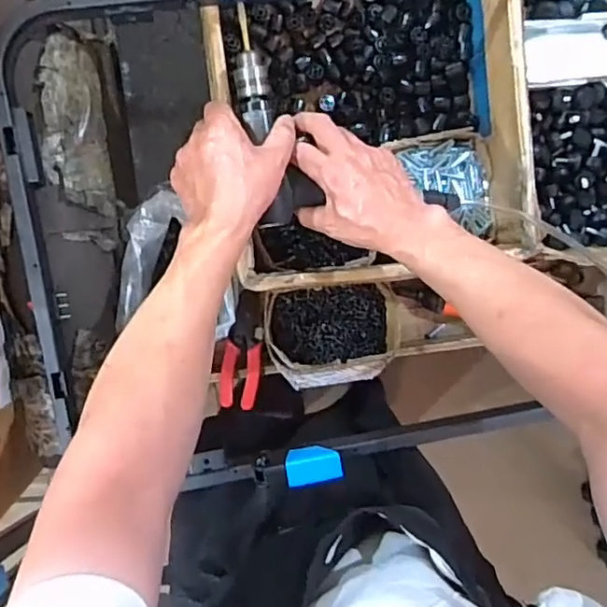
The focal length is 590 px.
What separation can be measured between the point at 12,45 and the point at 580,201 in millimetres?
712

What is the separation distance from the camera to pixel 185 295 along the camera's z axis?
0.48 m

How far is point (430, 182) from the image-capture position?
0.77 metres

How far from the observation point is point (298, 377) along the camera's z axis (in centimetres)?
78.3

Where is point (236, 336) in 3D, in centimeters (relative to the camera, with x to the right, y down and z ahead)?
(-9.3, 4.6, 82.5)

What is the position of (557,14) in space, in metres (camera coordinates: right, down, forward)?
(0.341, -0.389, 0.793)

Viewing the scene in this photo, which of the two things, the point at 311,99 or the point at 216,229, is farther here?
the point at 311,99

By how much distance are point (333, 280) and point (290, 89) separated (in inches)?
11.49

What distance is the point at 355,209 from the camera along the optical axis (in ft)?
1.83

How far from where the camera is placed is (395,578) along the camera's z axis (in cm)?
37.9

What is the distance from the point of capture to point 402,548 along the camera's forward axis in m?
0.43

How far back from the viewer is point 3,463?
618mm

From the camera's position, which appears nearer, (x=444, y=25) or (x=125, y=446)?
(x=125, y=446)

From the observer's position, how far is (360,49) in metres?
0.78

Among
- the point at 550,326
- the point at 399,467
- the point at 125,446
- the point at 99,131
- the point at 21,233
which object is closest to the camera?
the point at 125,446

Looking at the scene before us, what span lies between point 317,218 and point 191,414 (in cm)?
23.8

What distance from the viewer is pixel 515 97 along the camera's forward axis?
2.166 feet

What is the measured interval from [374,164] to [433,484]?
486 millimetres

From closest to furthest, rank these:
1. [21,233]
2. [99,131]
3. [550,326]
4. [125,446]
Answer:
1. [125,446]
2. [550,326]
3. [21,233]
4. [99,131]

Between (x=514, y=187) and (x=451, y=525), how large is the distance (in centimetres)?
44.5

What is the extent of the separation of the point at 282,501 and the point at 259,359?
201 mm

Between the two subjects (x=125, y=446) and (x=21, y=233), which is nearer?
(x=125, y=446)

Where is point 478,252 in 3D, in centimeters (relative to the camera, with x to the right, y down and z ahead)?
(15.8, -4.6, 53.3)
